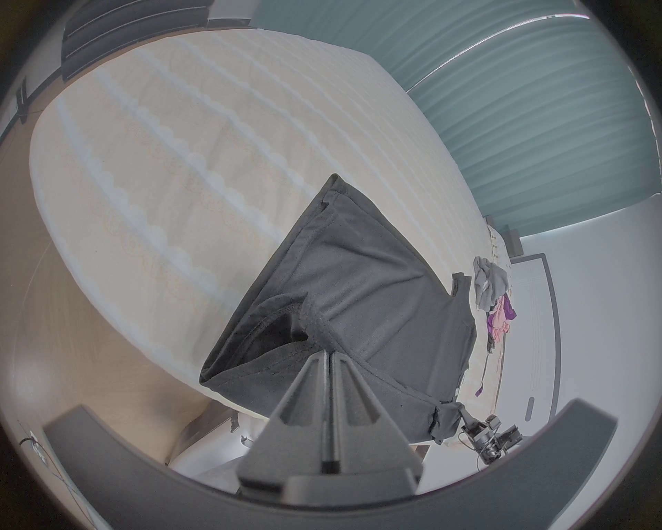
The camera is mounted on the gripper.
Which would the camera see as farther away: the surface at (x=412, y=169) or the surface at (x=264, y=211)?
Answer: the surface at (x=412, y=169)
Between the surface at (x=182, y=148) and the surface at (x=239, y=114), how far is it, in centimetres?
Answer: It comes to 9.0 centimetres.
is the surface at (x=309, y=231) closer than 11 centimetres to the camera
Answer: nope
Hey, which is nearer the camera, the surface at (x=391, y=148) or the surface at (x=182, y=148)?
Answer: It's the surface at (x=182, y=148).
